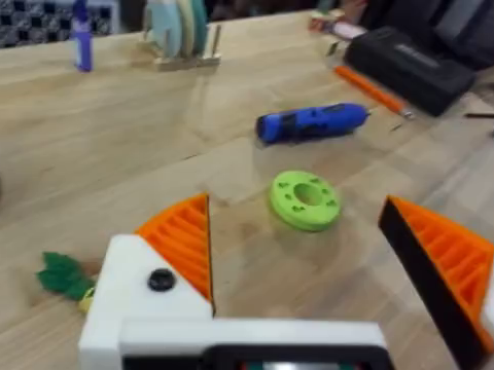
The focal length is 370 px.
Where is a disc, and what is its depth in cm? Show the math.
Pixel: (306, 201)
Edge pixels: (278, 174), (328, 224)
Apparent size = sqrt((328 - 278)^2 + (224 - 174)^2) = 71 px
Physical size ≈ 8.7 cm
Distance = focal length * physical size / apparent size = 370 * 8.7 / 71 = 45.3 cm
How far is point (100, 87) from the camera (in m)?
0.557
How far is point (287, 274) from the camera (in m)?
0.408
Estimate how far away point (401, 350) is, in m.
0.378
